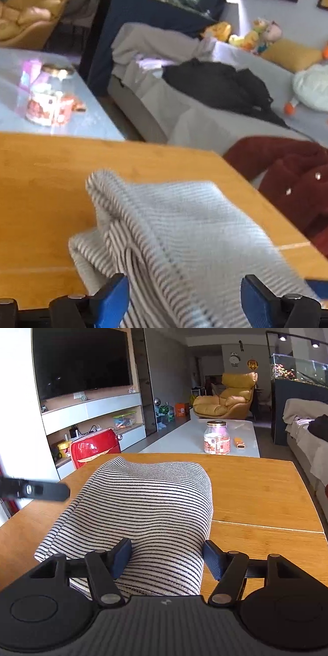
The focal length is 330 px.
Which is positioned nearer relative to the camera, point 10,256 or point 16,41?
point 10,256

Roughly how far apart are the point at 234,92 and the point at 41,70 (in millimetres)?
994

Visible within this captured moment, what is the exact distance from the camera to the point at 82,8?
4.826m

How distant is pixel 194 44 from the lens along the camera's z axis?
8.215ft

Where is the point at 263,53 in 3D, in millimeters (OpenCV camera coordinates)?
(664, -770, 2105)

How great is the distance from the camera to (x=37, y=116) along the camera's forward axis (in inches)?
30.42

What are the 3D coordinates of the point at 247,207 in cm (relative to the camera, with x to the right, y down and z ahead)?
(12.2, 6.3, 46.8)

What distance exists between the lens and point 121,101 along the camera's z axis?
229.7 cm

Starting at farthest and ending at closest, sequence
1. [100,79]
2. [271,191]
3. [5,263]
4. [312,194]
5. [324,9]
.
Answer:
1. [100,79]
2. [324,9]
3. [271,191]
4. [312,194]
5. [5,263]

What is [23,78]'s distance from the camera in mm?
994

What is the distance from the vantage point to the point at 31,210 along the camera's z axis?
0.308m

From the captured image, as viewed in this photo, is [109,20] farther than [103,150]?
Yes

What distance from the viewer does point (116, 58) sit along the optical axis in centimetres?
225.6

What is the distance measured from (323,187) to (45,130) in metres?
0.723

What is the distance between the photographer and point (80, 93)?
112.5cm

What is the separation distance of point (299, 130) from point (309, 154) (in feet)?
2.230

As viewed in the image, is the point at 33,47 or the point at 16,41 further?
the point at 33,47

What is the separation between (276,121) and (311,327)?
1648mm

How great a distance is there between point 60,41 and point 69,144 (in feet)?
14.297

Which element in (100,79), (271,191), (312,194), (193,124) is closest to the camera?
(312,194)

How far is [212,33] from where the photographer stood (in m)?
2.601

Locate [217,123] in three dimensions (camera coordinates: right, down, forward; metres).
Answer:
(0.210, -0.163, 1.291)

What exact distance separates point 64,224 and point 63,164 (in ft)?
0.400
